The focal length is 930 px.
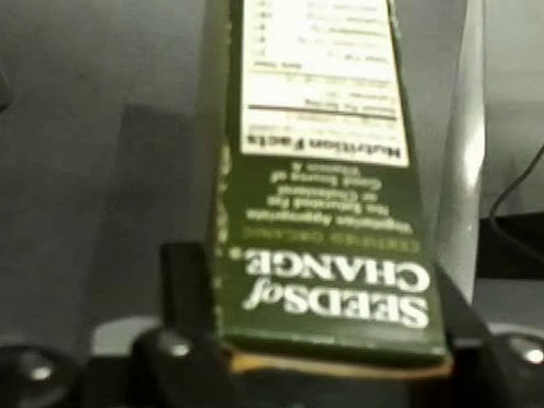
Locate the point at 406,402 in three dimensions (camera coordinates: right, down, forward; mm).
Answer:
(20, 30, 146)

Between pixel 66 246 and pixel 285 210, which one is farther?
pixel 66 246

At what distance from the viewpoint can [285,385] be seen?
141 millimetres

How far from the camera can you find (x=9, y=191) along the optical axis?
36.2 cm

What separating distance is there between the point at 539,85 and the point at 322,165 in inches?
52.93

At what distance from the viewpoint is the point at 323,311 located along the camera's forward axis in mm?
142

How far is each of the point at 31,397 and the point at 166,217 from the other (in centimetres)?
26.8

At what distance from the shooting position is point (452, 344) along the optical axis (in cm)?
14.4

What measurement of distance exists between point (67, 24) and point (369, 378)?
0.270 metres

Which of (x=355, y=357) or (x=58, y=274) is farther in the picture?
(x=58, y=274)

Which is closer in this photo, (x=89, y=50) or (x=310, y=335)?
(x=310, y=335)

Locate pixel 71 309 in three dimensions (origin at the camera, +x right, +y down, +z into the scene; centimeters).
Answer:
(-8.0, 4.2, 36.4)

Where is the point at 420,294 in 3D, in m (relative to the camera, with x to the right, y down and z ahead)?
(0.022, 0.014, 0.147)

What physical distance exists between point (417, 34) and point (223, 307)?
0.289 meters

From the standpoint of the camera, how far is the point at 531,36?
1444mm

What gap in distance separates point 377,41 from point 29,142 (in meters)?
0.215

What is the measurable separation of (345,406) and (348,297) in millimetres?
17

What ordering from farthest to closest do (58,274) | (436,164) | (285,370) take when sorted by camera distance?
(436,164), (58,274), (285,370)

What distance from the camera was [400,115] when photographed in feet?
0.566

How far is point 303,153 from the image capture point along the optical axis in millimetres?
163

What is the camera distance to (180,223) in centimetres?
37.7

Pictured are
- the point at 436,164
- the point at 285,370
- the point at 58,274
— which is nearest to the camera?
the point at 285,370

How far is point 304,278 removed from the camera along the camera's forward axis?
146 millimetres
